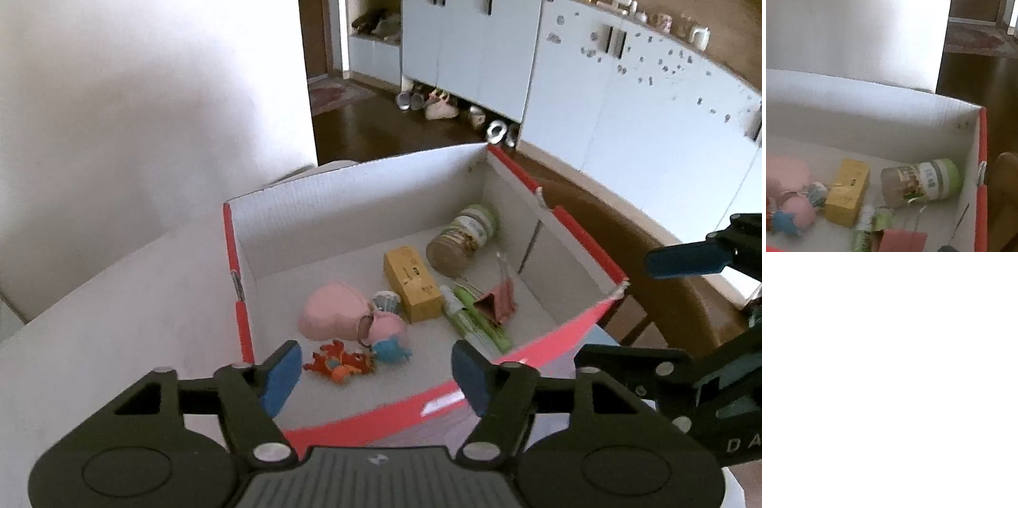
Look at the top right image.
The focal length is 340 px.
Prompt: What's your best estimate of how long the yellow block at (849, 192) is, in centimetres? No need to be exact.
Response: 8

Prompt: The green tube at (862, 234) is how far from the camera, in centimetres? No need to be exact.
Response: 33

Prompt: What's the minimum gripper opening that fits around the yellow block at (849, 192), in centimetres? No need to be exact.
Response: 4

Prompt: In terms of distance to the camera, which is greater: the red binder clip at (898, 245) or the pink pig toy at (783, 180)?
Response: pink pig toy

